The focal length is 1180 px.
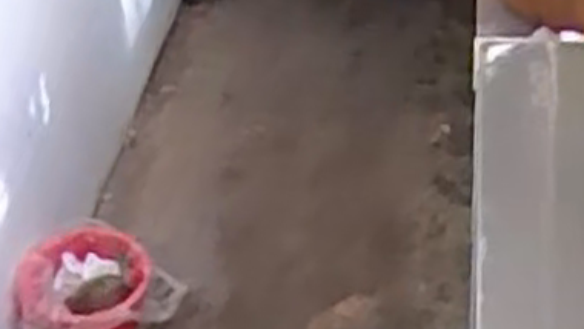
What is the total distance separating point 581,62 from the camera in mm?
884

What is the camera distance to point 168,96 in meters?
2.28

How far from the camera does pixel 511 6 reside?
1133mm

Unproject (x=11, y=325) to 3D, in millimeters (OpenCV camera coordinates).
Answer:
(-398, 227, 1692)

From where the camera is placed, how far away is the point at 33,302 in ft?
5.63

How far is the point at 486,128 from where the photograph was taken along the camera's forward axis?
90.8 centimetres

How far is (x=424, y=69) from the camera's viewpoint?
2249 mm

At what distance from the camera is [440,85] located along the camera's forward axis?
219.4cm

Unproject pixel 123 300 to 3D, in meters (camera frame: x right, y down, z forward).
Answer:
(-0.243, 0.195, 1.719)

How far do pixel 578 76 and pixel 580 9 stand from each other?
0.615 ft

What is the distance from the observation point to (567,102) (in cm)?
88.5

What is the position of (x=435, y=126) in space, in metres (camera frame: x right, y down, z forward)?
(0.245, -0.065, 2.020)

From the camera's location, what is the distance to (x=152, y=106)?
7.035 ft
